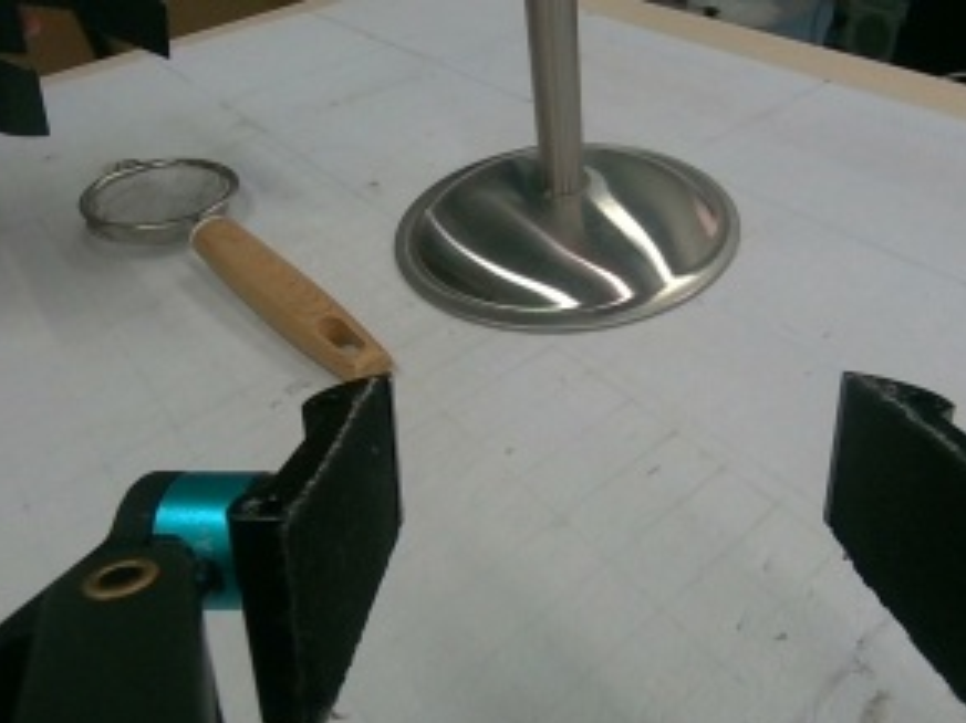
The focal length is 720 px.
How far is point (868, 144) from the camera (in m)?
0.351
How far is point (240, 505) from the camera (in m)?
0.070
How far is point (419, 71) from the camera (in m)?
0.465
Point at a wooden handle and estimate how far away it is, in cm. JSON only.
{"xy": [283, 296], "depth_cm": 26.7}
